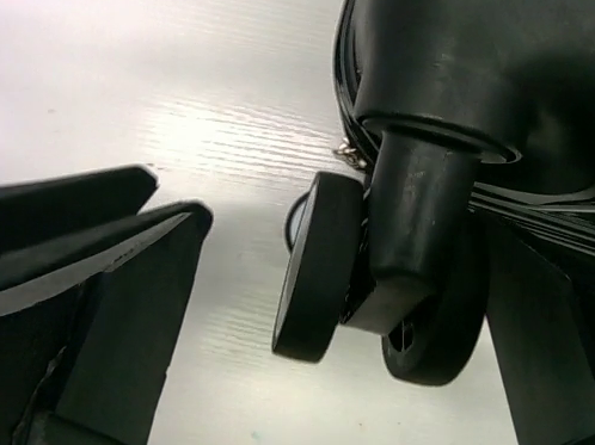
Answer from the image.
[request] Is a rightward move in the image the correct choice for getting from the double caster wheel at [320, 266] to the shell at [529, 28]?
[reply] Yes
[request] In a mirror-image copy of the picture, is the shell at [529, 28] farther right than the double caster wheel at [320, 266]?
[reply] No
